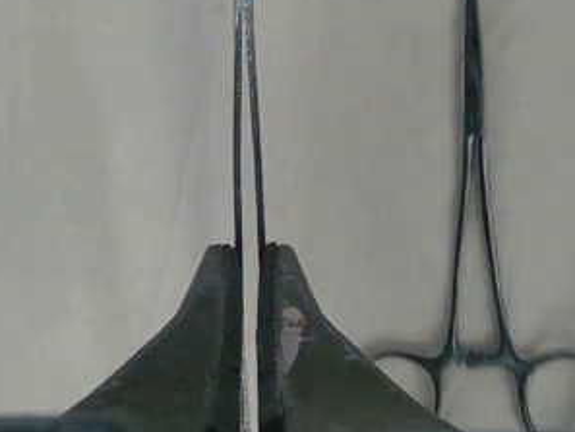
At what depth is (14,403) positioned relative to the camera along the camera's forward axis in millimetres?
228

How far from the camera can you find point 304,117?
210mm

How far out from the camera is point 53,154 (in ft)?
0.710

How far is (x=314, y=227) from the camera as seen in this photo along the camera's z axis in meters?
0.215

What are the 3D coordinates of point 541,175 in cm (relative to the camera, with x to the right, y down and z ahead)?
(6.2, -1.0, 20.8)

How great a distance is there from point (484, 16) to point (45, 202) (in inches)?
4.79

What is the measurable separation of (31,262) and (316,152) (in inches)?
3.19

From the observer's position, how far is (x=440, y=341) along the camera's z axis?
0.217 metres

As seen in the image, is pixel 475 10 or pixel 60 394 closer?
pixel 475 10

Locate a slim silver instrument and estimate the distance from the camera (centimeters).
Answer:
(244, 28), 20.7 centimeters

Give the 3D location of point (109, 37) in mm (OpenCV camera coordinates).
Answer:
(-46, -46, 211)

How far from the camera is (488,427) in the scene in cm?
21.9

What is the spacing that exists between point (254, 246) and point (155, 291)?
29 mm

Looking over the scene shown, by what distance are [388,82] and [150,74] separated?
0.060m

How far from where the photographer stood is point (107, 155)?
216 millimetres

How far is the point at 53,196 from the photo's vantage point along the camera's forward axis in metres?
0.218
